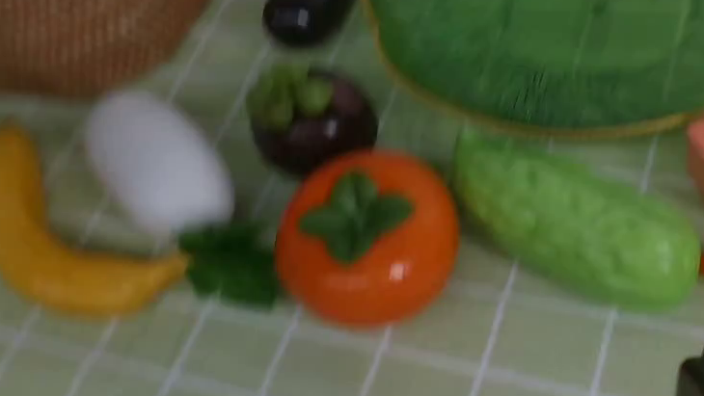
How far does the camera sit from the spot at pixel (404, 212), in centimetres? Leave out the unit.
36.5
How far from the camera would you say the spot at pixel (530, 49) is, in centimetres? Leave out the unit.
47.6
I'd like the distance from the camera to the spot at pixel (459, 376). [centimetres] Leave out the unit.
37.9
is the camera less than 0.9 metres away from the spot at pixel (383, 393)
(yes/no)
Yes.
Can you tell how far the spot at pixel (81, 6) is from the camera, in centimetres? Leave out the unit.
49.4
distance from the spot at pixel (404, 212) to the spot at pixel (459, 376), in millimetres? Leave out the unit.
78
